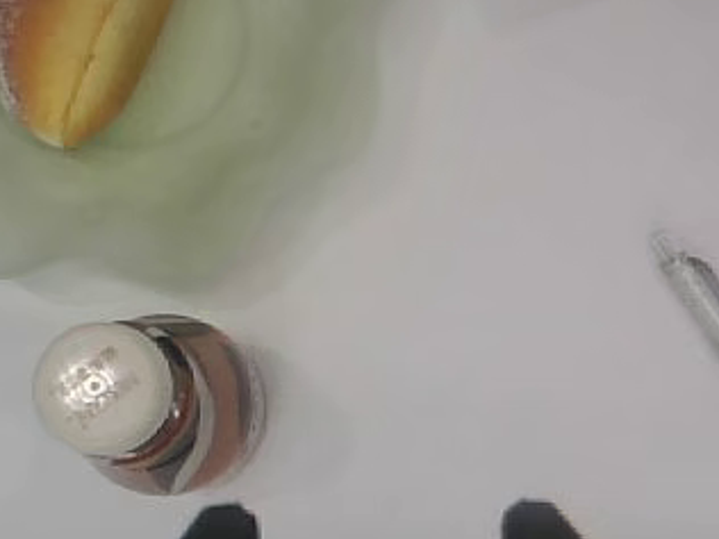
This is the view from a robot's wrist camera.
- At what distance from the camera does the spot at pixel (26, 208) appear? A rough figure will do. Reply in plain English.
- The depth is 16 inches.
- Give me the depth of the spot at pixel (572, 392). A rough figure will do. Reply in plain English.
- 17 inches from the camera.
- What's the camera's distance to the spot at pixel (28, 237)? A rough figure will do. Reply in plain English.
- The spot at pixel (28, 237) sits about 16 inches away.
